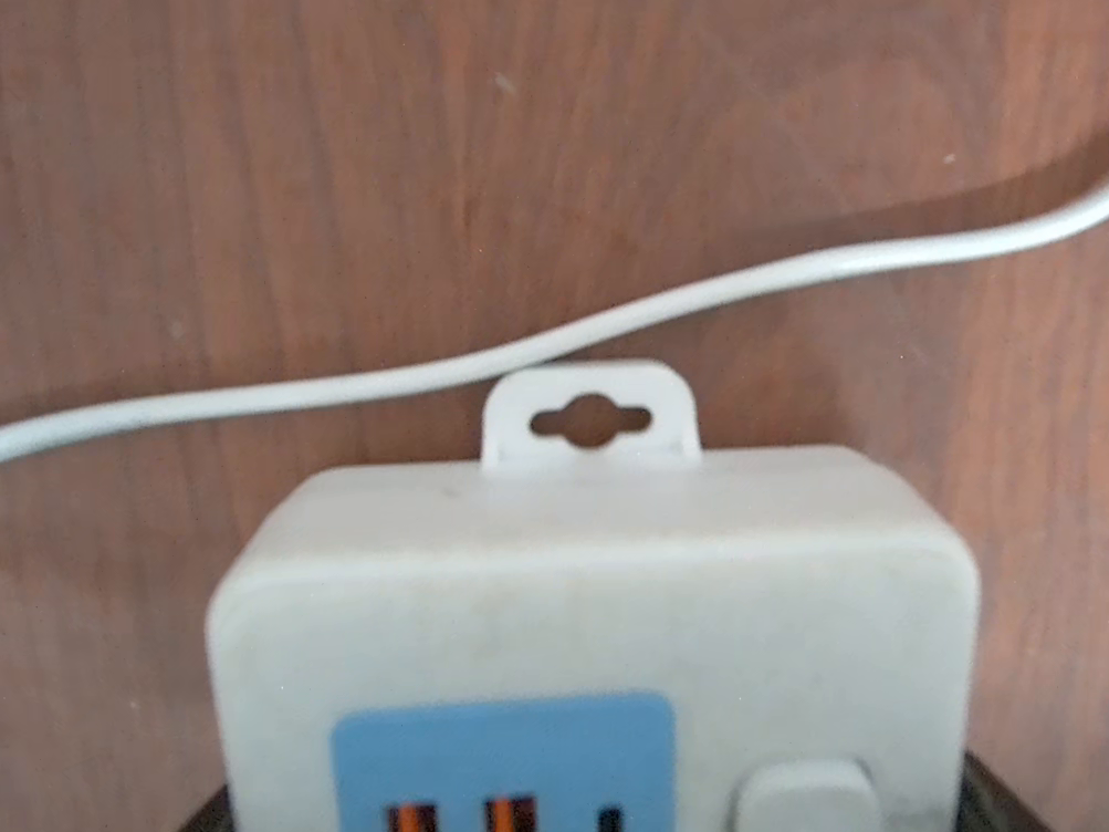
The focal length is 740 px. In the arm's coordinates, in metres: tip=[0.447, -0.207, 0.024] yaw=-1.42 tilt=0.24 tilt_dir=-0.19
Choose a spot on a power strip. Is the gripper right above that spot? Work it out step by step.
Power strip: pixel (595, 684)
Spot straight below the gripper: (618, 768)
Error right in the image ≈ -0.004 m
Error up in the image ≈ 0.027 m
Image right, in the arm's axes = (cos(yaw), sin(yaw)) = (cos(-1.42), sin(-1.42)) = (0.150, -0.989)
Image up, in the arm's axes = (-sin(yaw), cos(yaw)) = (0.989, 0.150)
Move = error right × image right + error up × image up = -0.004 × (0.150, -0.989) + 0.027 × (0.989, 0.150) = (0.026, 0.008) m
Goal = tip + move = (0.447, -0.207) + (0.026, 0.008) = (0.473, -0.199) m
Distance to move = √(0.026² + 0.008²) = 0.027 m
Lined up (within 0.02 m)? 0.027 ≥ 0.02, so no
